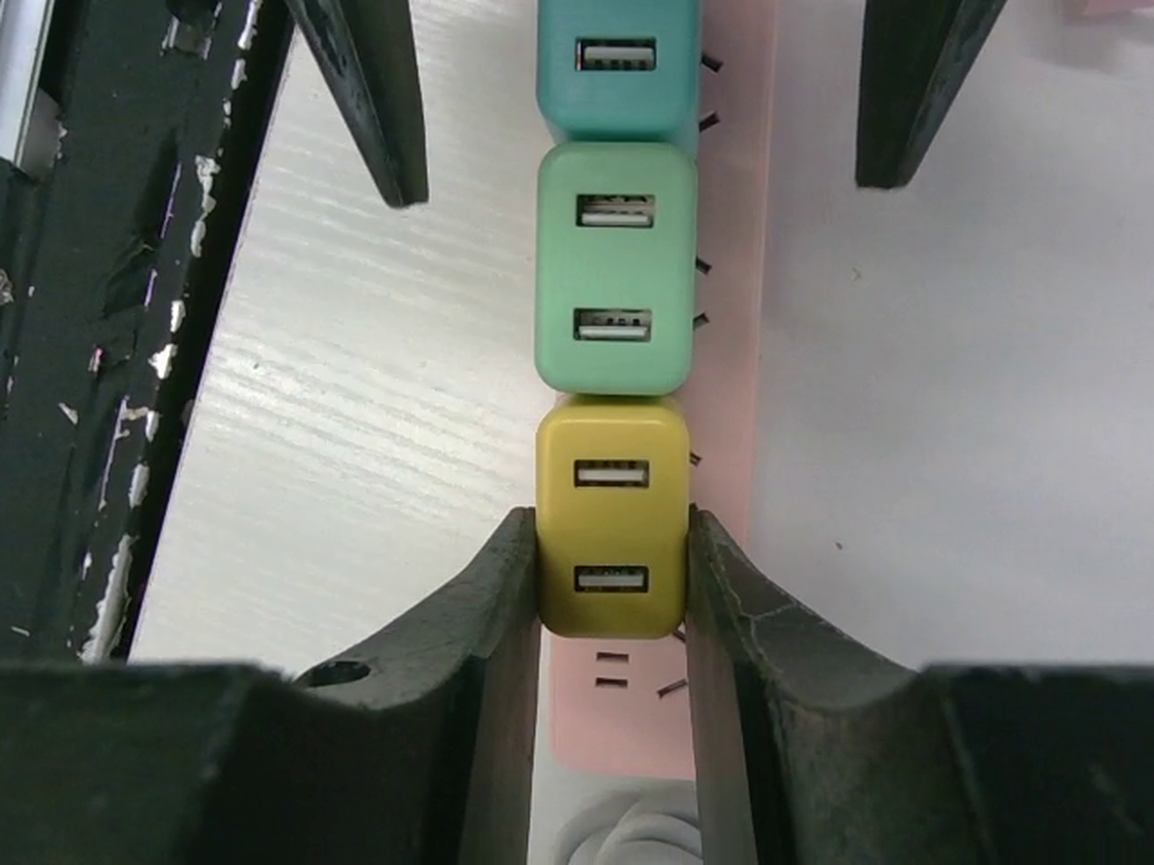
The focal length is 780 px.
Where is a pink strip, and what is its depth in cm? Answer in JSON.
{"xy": [617, 725], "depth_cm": 20.6}
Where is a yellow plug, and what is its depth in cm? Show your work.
Pixel: (612, 442)
Edges: (613, 399), (613, 637)
Apparent size = 637 - 399 = 238 px
Real size ≈ 4.0 cm
Depth = focal length × real size / apparent size = 780 × 4.0 / 238 = 13.1 cm
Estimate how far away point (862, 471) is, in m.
0.20
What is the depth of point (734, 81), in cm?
19.1
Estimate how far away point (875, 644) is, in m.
0.21
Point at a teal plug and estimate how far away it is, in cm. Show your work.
Pixel: (617, 184)
Edges: (613, 393), (618, 142)
Apparent size = √((618 - 613)² + (393 - 142)²) = 251 px
Real size ≈ 3.9 cm
Depth = focal length × real size / apparent size = 780 × 3.9 / 251 = 12.1 cm
